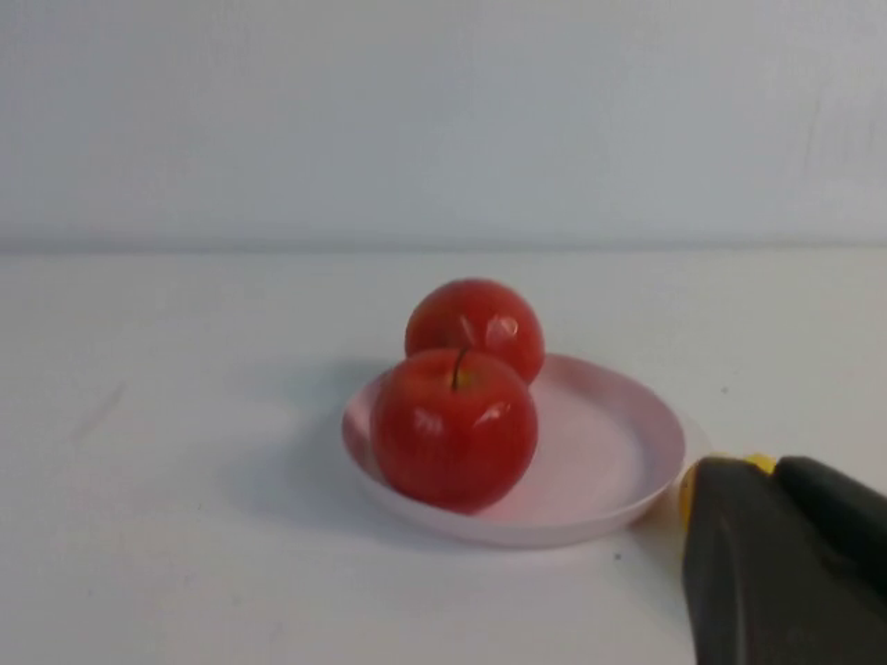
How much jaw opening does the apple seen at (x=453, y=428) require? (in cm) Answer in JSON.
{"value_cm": 7.8}
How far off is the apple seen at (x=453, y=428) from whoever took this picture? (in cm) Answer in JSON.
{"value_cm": 37.0}
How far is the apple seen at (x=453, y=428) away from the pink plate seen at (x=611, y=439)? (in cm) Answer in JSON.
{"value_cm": 13.4}
